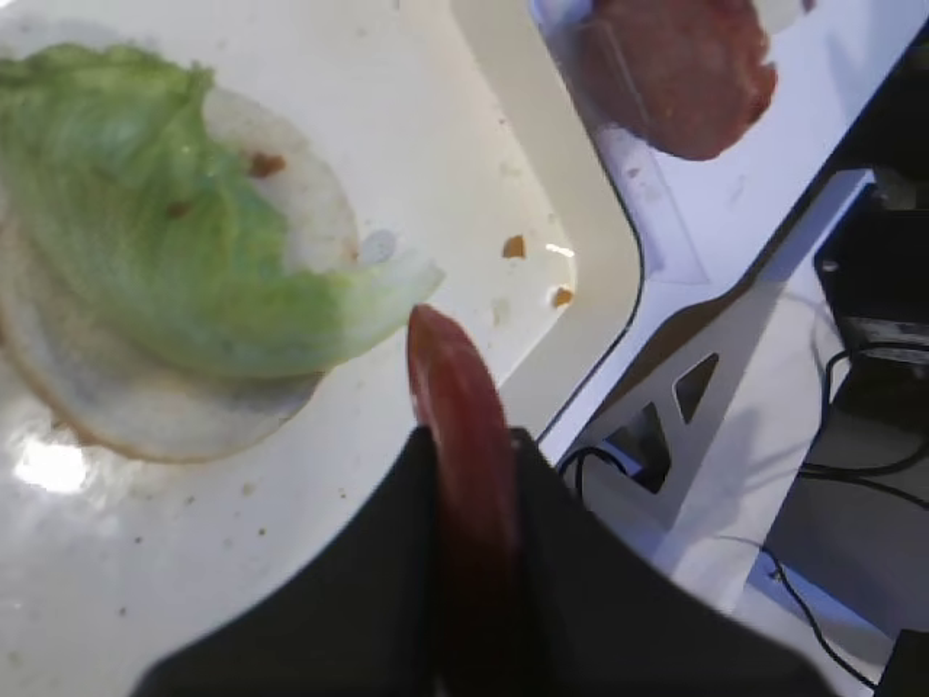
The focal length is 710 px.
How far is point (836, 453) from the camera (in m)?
0.549
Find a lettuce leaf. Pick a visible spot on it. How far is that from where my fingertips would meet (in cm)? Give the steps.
Where the fingertips would meet: pixel (472, 478), depth ≈ 12.1 cm
Lettuce leaf: pixel (147, 214), depth ≈ 15.6 cm
Forward = object depth − fingertip depth = 15.6 − 12.1 = 3.5 cm
Right of the fingertips ≈ -7.1 cm
Down from the fingertips ≈ -5.0 cm
Total distance = √(forward² + right² + down²) = √(3.5² + (-7.1)² + (-5.0)²) = 9.4 cm
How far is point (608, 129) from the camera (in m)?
0.259
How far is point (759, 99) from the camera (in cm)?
21.5
